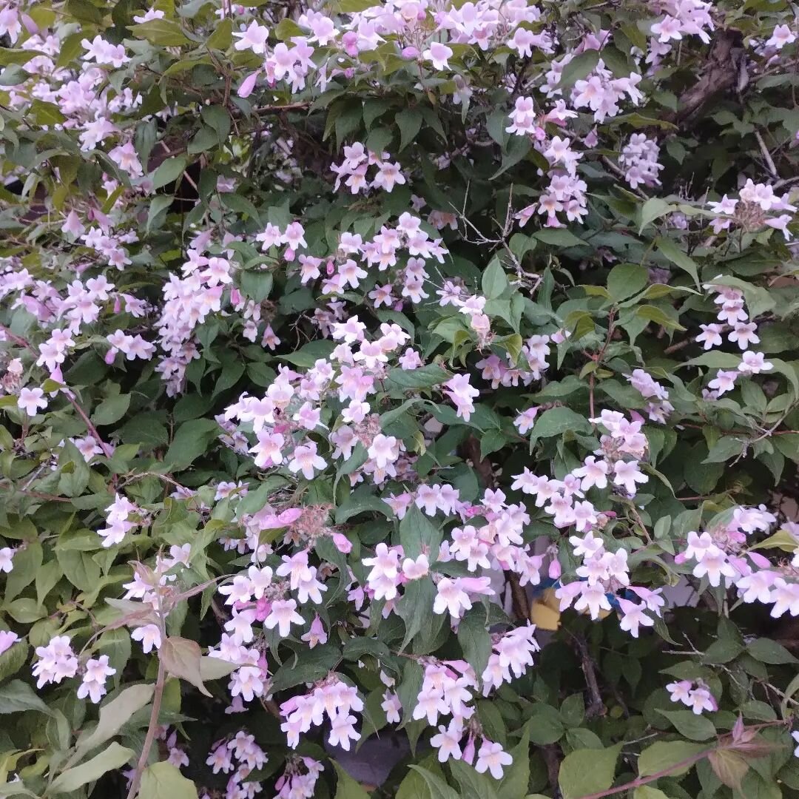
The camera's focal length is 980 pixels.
**Question:** Tell me the distance from the viewpoint to the serrated leaf at x=94, y=769. Reply in plain English.
**Answer:** The serrated leaf at x=94, y=769 appears at a camera distance of 654 millimeters.

**Question:** how far the serrated leaf at x=94, y=769 from the green leaf at x=115, y=716
Reply in plain English.
**Answer:** The distance separating the serrated leaf at x=94, y=769 and the green leaf at x=115, y=716 is roughly 39 millimeters.

**Question:** What distance separates the thin twig at x=590, y=679 from the spot at x=390, y=299? Reply in plain English.
**Answer:** The distance separating the thin twig at x=590, y=679 and the spot at x=390, y=299 is roughly 414 millimeters.

**Question:** Camera-to-brown branch at x=711, y=78 range? Reply in plain English.
**Answer:** In camera coordinates, the brown branch at x=711, y=78 has a depth of 969 millimeters.

**Question:** Compute the depth of the green leaf at x=115, y=716 in camera coordinates. Reply in plain English.
**Answer:** Relative to the camera, the green leaf at x=115, y=716 sits at a depth of 653 millimeters.

**Question:** For this image, determine the depth of the thin twig at x=590, y=679. Reply in plain English.
**Answer:** Along the camera's viewing axis, the thin twig at x=590, y=679 is 942 millimeters out.

**Question:** distance from the spot at x=105, y=482 to the brown branch at x=711, y=78? Reply in plain English.
**Answer:** The spot at x=105, y=482 and the brown branch at x=711, y=78 are 697 millimeters apart.

**Question:** At what distance from the camera does the spot at x=427, y=550 appear? Reply in plain English.
**Answer:** Looking through the camera, the spot at x=427, y=550 is about 706 millimeters away.

